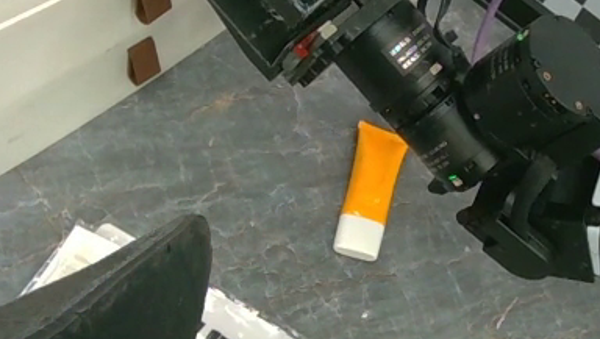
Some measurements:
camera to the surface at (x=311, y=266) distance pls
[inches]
Looks like 20.0 in.
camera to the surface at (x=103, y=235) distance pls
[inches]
Looks like 19.0 in.
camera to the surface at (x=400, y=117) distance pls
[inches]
Looks like 14.7 in.
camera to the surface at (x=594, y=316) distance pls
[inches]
Looks like 21.3 in.
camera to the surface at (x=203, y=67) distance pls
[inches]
Looks like 22.1 in.
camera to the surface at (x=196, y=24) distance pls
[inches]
Looks like 20.4 in.
